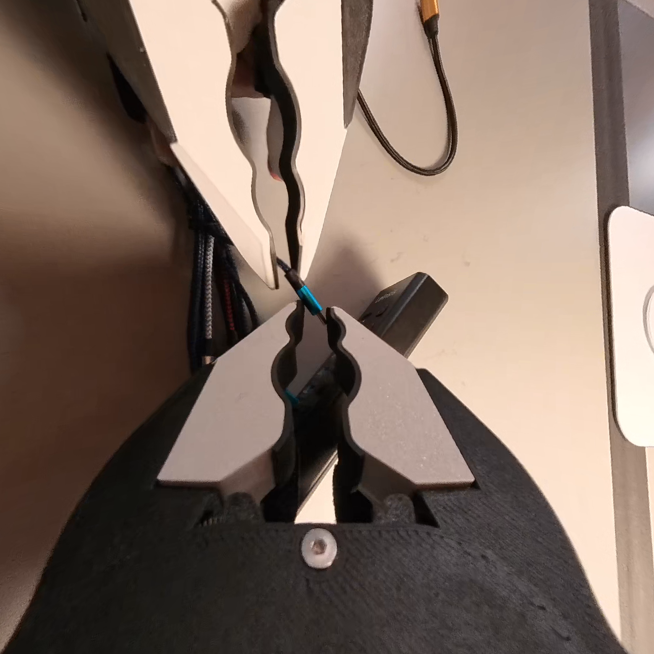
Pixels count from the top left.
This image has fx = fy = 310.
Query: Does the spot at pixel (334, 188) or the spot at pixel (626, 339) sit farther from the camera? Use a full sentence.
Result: Of the spot at pixel (334, 188) and the spot at pixel (626, 339), the one sitting further away is the spot at pixel (626, 339).
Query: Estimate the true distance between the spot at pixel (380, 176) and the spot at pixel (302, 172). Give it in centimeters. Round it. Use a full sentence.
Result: The real-world distance between the spot at pixel (380, 176) and the spot at pixel (302, 172) is approximately 13 cm.
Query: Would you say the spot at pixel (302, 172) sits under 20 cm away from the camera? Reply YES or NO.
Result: YES
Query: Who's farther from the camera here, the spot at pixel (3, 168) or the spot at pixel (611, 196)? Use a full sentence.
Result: Of the two, the spot at pixel (3, 168) and the spot at pixel (611, 196), the farther is the spot at pixel (611, 196).
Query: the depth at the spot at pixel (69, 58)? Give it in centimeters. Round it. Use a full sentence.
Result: In this image, the depth of the spot at pixel (69, 58) is roughly 17 cm.
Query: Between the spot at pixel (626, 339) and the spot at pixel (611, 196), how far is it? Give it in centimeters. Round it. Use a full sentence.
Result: The distance from the spot at pixel (611, 196) to the spot at pixel (626, 339) is 14 cm.
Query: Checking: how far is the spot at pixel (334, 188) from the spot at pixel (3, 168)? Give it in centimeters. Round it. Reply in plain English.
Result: Straight-line distance, the spot at pixel (334, 188) to the spot at pixel (3, 168): 18 cm.
